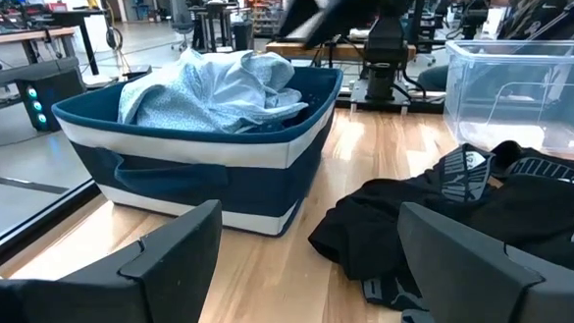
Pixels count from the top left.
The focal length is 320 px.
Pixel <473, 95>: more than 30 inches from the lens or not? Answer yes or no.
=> No
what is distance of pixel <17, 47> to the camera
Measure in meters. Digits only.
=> 3.12
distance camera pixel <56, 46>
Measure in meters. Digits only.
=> 3.20
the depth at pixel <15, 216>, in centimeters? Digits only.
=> 179
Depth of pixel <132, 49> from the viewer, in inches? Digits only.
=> 159
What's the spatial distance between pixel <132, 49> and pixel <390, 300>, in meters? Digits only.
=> 4.57
